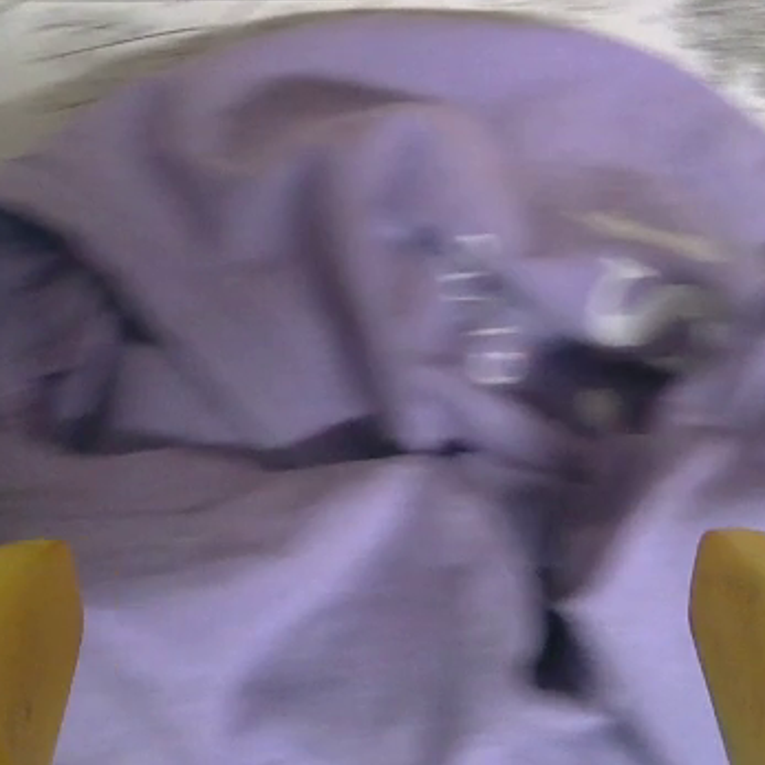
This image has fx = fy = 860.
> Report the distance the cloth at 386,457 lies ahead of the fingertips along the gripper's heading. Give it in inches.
3.0
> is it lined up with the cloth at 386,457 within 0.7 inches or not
No.
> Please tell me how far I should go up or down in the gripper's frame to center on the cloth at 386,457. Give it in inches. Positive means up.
-1.8
